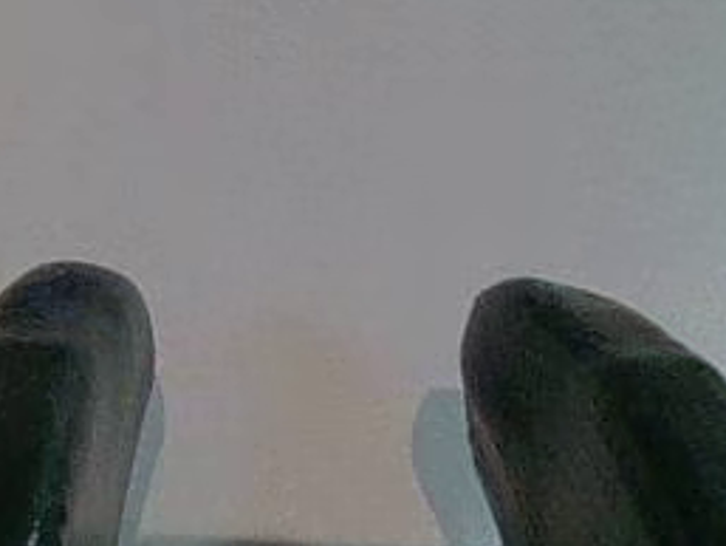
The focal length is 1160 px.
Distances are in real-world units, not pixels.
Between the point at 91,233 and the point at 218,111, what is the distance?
1.45 inches

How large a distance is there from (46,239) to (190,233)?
0.062 ft

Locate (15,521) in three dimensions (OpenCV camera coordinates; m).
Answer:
(-0.020, 0.014, 0.064)

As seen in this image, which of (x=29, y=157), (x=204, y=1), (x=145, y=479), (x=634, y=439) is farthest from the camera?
(x=204, y=1)

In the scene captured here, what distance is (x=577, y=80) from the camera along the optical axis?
20.8 centimetres

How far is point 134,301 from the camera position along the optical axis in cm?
10.4

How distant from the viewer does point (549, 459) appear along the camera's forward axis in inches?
3.44

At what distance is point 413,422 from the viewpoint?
5.27 inches

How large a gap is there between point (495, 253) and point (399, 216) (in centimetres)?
1.4

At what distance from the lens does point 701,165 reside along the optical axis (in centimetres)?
19.6

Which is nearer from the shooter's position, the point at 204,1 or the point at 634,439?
the point at 634,439

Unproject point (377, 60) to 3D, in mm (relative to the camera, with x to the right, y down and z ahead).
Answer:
(2, -36, 196)

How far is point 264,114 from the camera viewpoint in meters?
0.175

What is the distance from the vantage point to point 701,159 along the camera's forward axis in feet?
0.650

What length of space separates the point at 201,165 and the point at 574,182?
59 mm

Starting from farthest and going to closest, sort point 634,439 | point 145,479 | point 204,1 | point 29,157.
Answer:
point 204,1 > point 29,157 > point 145,479 > point 634,439

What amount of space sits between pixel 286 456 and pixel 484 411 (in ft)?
0.091

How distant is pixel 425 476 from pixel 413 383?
0.013 m

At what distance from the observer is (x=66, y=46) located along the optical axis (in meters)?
0.174

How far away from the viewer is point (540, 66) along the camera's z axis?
0.687 feet

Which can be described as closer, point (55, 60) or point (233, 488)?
point (233, 488)

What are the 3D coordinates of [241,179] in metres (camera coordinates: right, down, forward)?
(-0.017, -0.013, 0.161)
